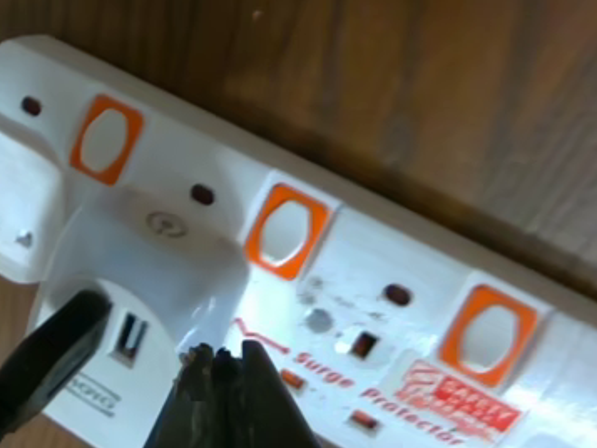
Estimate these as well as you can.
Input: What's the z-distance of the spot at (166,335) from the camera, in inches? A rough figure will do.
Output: 4 inches.
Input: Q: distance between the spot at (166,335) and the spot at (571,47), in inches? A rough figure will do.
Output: 4 inches.
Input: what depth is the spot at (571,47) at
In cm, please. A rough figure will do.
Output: 13 centimetres.
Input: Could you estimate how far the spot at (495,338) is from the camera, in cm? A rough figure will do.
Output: 14 centimetres.
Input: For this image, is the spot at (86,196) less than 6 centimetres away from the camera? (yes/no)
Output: No.
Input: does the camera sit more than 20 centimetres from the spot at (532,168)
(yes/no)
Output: No.
